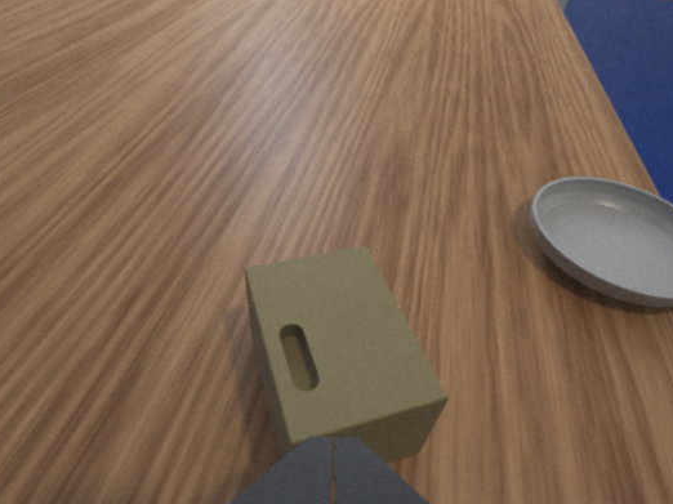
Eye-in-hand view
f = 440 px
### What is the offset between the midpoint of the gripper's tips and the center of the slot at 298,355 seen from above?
About 4 centimeters

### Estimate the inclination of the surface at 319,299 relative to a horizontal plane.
About 0 deg

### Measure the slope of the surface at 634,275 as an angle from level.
About 0 deg

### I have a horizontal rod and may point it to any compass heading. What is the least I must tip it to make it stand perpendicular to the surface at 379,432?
About 0 deg

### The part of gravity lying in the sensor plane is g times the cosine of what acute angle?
About 44 deg

